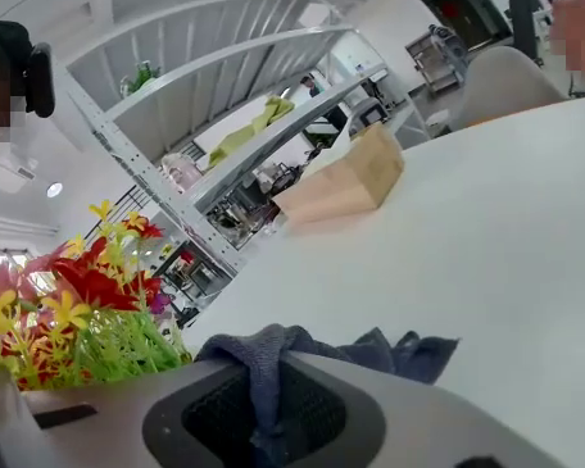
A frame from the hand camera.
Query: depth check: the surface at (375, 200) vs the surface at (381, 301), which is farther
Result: the surface at (375, 200)
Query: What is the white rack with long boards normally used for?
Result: It is used for storing and displaying things on its shelves.
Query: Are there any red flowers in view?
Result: Yes, on the left side.
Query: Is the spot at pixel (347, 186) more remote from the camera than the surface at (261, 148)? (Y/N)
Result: N
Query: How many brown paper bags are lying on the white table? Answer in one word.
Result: One
